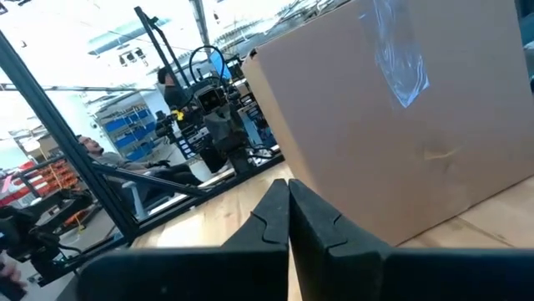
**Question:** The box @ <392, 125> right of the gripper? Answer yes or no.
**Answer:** Yes

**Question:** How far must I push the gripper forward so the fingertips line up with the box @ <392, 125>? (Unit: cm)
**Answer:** Around 16.6 cm

